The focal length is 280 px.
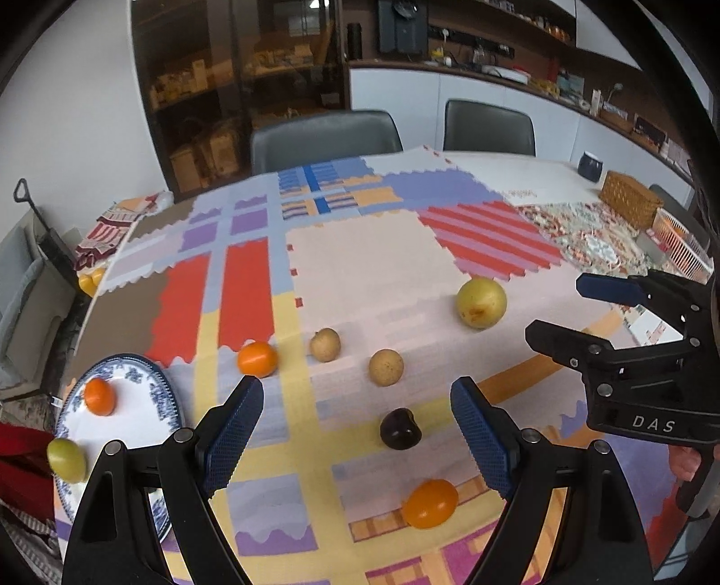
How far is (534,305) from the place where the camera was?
264mm

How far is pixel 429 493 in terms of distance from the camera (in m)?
0.137

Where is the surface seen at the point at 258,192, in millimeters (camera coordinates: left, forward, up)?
(186, 468, 215)

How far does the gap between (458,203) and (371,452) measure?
1.287 ft

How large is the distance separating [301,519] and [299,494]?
0.020 m

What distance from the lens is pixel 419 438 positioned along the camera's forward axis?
0.558 feet

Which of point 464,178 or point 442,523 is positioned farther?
point 464,178

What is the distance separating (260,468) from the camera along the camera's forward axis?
0.172 m

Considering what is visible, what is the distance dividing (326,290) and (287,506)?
0.684 feet

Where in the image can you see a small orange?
(99, 396)

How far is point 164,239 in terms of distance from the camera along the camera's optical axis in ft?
1.280

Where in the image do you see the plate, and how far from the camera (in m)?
(135, 428), 0.177 m

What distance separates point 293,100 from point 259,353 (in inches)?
48.22

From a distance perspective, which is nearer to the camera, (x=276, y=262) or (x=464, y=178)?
(x=276, y=262)

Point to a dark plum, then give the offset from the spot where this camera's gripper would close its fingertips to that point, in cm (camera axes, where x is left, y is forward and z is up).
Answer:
(399, 429), offset (-2.9, 4.0, -4.7)

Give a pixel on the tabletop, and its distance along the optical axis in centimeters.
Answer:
(360,270), 30.7 centimeters

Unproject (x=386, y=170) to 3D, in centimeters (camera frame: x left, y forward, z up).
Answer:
(-6.0, 50.9, 27.4)

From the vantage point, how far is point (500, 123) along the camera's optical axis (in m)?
0.687

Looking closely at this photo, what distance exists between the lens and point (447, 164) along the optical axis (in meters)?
0.537

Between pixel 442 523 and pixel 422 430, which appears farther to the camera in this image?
pixel 422 430

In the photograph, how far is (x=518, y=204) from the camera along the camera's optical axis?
0.424 m
